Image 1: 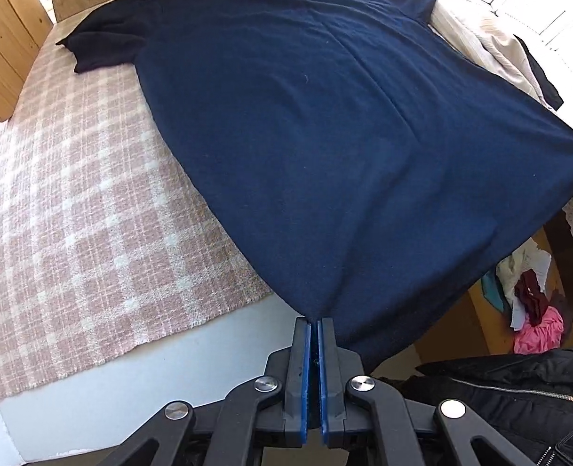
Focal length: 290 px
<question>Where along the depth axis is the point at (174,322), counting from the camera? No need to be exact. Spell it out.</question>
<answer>Twenty-three centimetres</answer>
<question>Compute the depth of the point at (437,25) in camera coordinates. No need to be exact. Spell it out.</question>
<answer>Forty-five centimetres</answer>
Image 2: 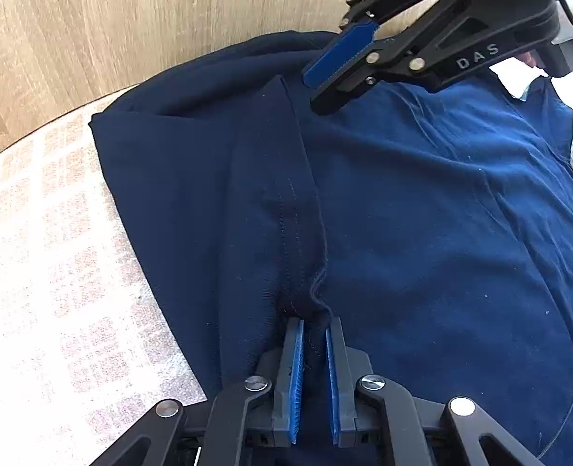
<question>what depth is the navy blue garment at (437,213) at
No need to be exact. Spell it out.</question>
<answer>Seventeen centimetres</answer>
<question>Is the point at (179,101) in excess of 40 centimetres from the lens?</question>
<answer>Nope</answer>
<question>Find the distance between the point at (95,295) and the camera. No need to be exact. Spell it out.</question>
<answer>Thirteen centimetres</answer>
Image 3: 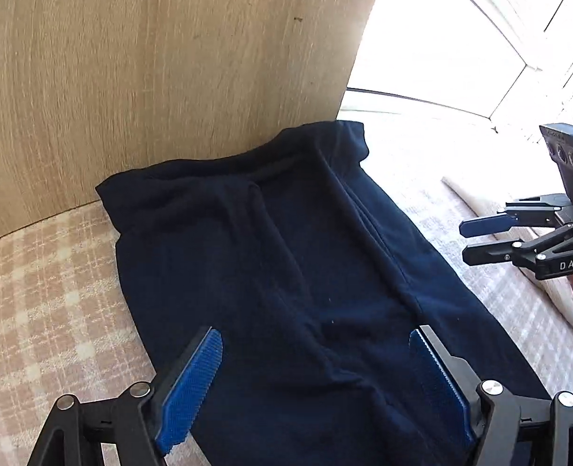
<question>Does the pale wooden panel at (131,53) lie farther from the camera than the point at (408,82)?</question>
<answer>Nope</answer>
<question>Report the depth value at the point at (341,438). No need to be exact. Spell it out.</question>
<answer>Fourteen centimetres</answer>
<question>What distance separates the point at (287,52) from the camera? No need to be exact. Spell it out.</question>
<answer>Twenty-one centimetres</answer>
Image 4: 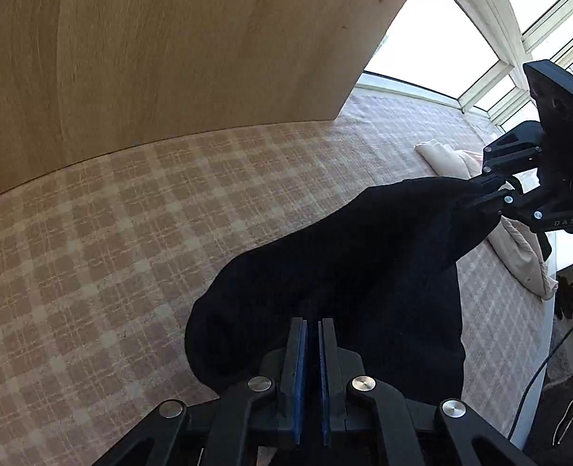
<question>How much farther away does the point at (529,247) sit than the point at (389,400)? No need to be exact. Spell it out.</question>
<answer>Thirty-nine centimetres</answer>
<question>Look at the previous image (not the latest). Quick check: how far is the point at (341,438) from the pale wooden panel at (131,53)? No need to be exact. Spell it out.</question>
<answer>Twenty-nine centimetres</answer>
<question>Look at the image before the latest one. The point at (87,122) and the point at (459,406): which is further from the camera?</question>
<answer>The point at (87,122)</answer>
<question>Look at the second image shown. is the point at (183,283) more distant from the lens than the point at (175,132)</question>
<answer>Nope</answer>
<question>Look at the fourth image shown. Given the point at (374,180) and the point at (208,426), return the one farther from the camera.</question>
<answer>The point at (374,180)</answer>
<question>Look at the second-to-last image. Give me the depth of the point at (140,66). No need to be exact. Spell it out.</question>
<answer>Seventeen centimetres</answer>
